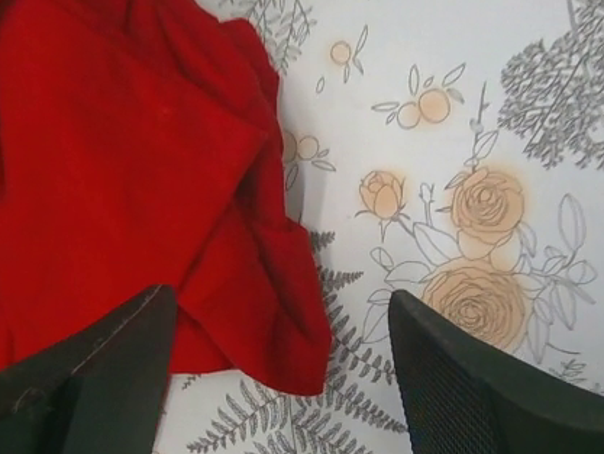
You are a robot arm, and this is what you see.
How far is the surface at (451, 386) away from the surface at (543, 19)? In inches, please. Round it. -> roughly 7in
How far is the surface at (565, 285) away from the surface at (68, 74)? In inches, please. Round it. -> roughly 8in
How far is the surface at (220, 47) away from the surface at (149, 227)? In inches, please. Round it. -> roughly 3in
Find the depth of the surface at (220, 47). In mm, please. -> Roughly 208mm.
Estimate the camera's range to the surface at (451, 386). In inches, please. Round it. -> Looks like 4in.
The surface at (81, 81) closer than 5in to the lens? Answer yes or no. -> No
